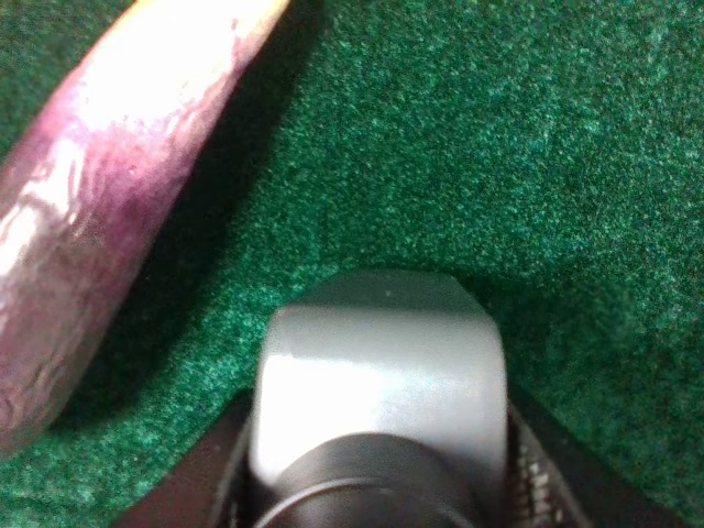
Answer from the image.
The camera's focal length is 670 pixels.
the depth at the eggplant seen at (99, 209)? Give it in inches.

roughly 6.1in

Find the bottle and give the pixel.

bottle not visible

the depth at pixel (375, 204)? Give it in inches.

roughly 7.7in

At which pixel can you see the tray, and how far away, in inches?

no tray visible

